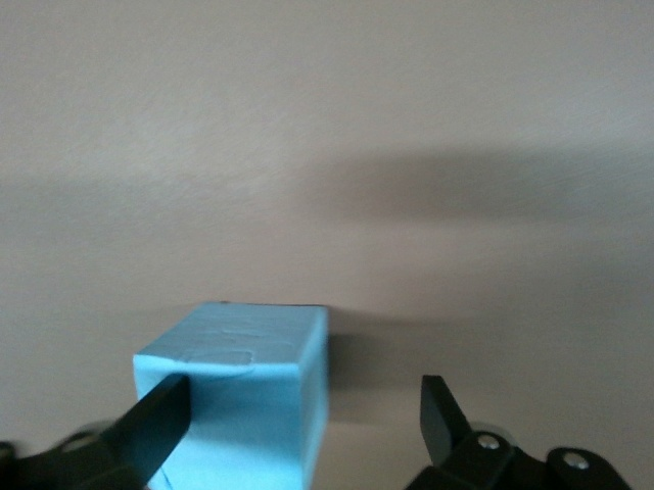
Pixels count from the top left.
distance from camera to the spot at (315, 90):
16.7 cm
spatial distance the spot at (246, 267) to the blue block at (246, 394):
6.2 cm
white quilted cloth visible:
NO
